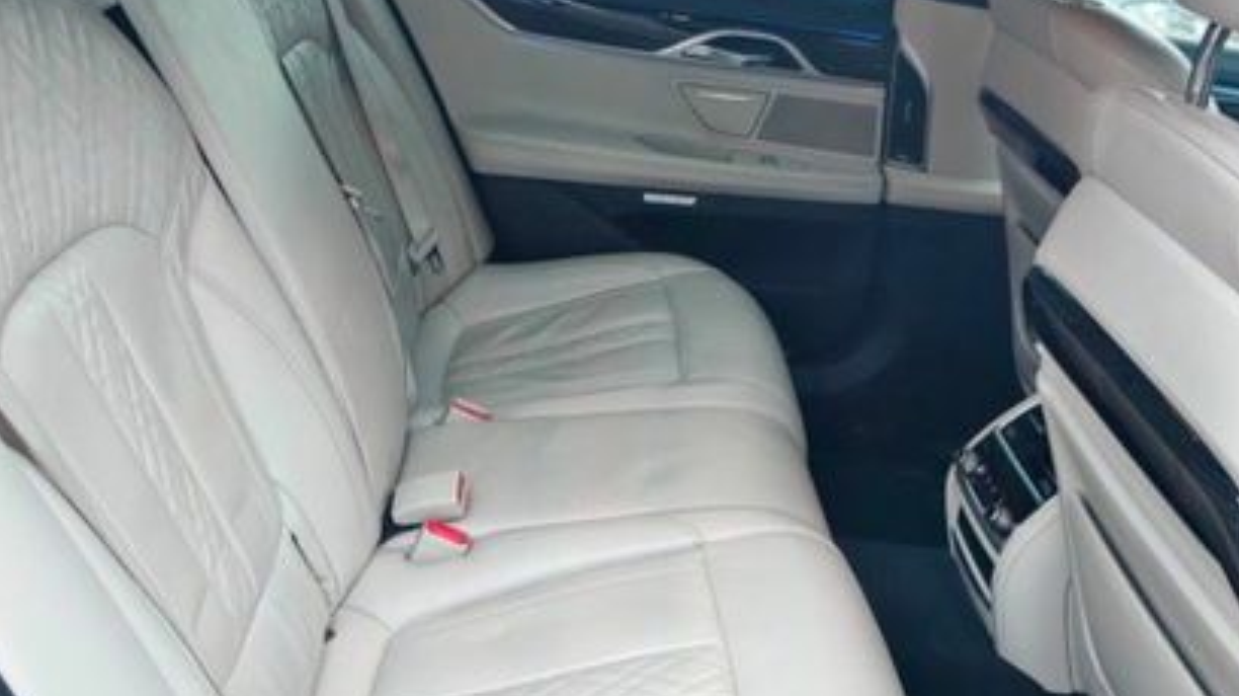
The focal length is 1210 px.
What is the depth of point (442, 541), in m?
1.241
